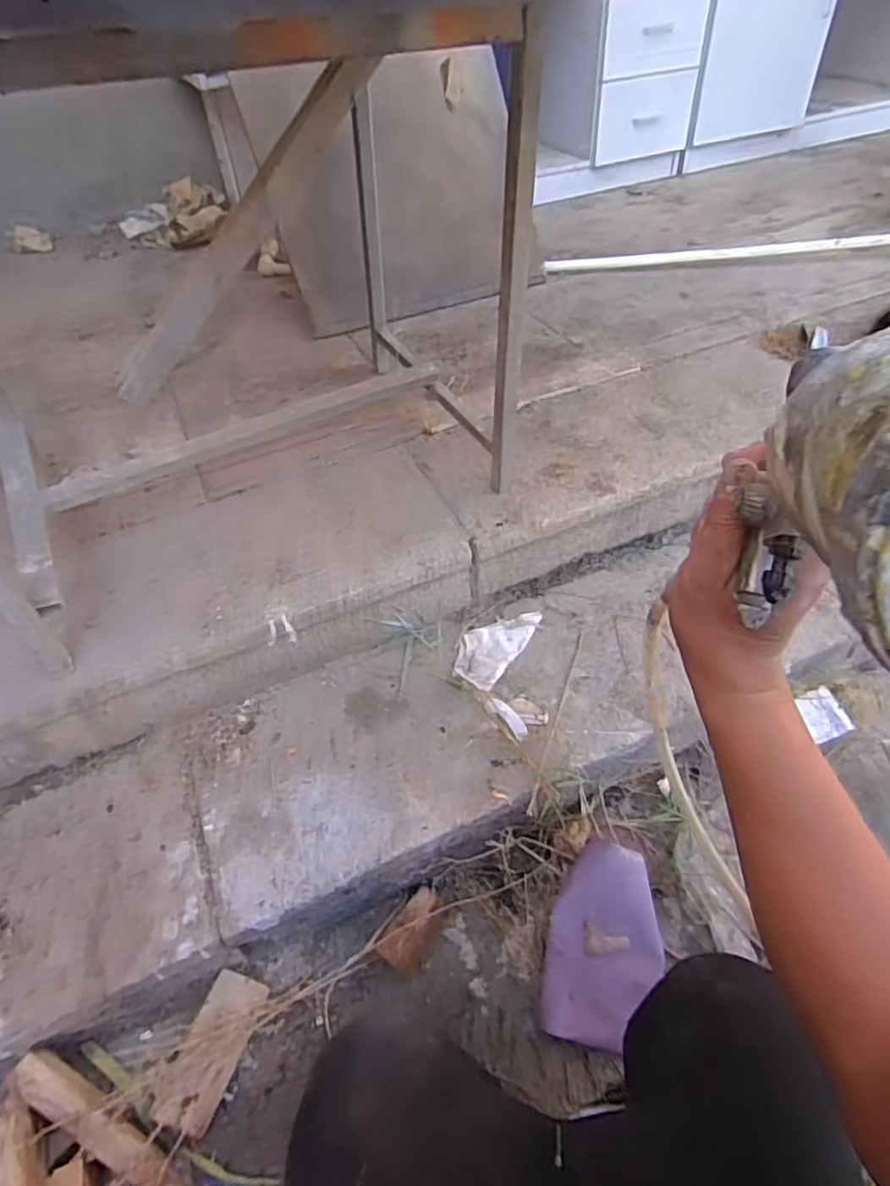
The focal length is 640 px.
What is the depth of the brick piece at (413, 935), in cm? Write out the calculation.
Edge pixels: (437, 894), (388, 966)
Actual span ~ 11.3 cm
Apparent span = sqrt((437 - 388)**2 + (966 - 894)**2) = 87 px
Distance = focal length * actual span / apparent span = 640 * 11.3 / 87 = 83.1 cm
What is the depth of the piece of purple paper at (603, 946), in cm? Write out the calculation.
Edge pixels: (623, 845), (588, 1047)
Actual span ~ 25.7 cm
Apparent span = sqrt((623 - 588)**2 + (1047 - 845)**2) = 205 px
Distance = focal length * actual span / apparent span = 640 * 25.7 / 205 = 80.2 cm
